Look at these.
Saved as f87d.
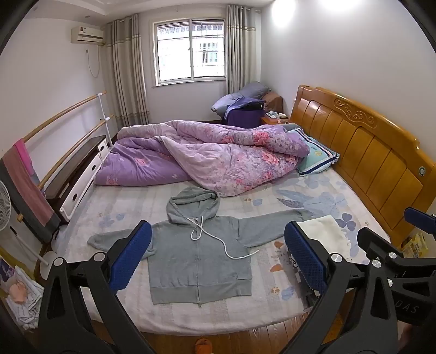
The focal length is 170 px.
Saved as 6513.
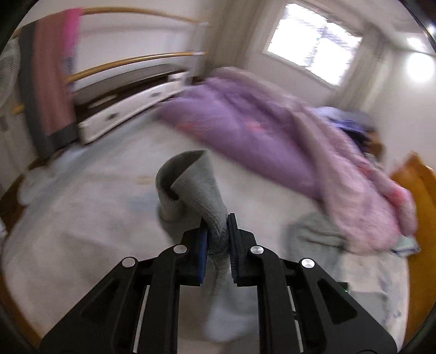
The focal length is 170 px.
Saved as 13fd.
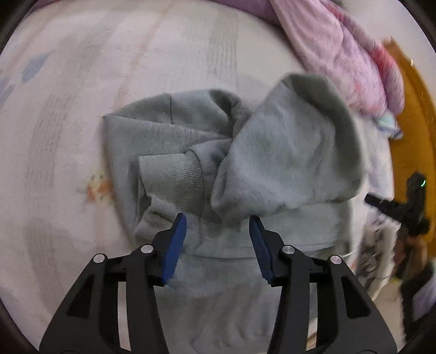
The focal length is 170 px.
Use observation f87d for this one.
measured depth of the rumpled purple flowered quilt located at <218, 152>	1.2 m
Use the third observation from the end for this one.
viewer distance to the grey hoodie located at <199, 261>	0.7 m
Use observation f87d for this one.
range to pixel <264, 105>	2.4 m
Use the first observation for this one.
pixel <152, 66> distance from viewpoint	2.7 m
